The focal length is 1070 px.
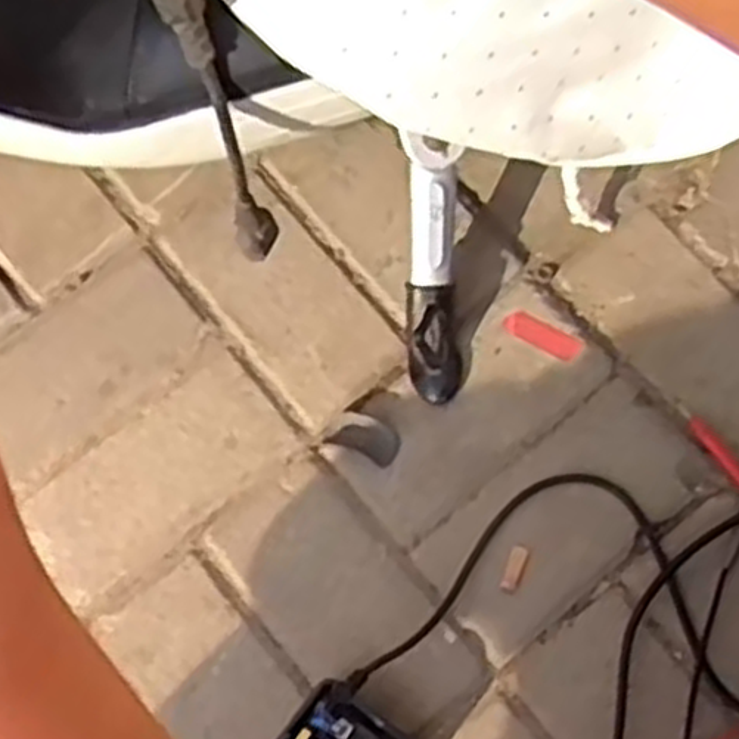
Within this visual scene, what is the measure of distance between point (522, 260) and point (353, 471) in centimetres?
19.0

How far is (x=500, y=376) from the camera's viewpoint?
2.366 ft

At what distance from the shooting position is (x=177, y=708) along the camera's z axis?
691 mm

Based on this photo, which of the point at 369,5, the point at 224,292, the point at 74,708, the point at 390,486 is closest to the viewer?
the point at 74,708

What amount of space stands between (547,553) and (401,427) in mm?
131

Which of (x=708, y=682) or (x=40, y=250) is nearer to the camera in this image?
(x=708, y=682)

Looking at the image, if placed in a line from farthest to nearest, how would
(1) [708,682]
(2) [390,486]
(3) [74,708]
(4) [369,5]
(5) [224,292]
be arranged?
(5) [224,292] > (2) [390,486] > (1) [708,682] > (4) [369,5] > (3) [74,708]

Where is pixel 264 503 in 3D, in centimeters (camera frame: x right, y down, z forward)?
(-7.0, 9.1, 72.5)

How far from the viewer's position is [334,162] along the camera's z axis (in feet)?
2.604

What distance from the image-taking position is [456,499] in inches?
27.82

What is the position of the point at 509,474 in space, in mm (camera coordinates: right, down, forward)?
(93, 70, 704)

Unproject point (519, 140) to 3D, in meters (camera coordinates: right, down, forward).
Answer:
(0.081, -0.123, 0.576)

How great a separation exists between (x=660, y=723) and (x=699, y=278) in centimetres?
29.7

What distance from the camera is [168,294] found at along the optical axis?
30.89 inches

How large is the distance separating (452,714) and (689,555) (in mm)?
181

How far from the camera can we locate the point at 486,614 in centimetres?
67.7

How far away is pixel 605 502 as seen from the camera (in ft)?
2.240

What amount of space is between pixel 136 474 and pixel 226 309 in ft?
0.434

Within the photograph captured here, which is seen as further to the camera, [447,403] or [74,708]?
[447,403]

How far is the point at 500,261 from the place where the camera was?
74.5 cm

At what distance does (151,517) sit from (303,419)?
0.121 metres

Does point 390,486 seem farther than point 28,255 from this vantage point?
No

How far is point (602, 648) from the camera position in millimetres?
660
